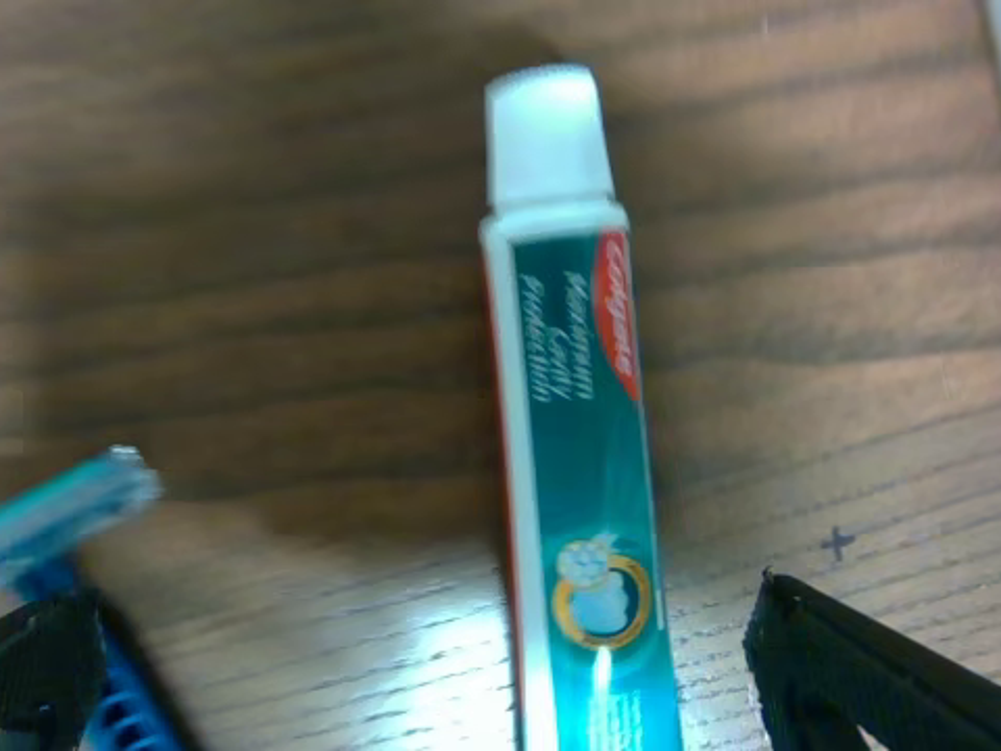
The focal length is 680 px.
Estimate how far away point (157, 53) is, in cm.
11.4
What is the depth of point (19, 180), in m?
0.12
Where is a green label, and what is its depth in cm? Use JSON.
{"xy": [612, 668], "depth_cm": 10.2}
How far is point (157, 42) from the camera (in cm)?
11.4
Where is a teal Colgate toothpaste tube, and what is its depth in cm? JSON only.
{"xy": [589, 608], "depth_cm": 10.0}
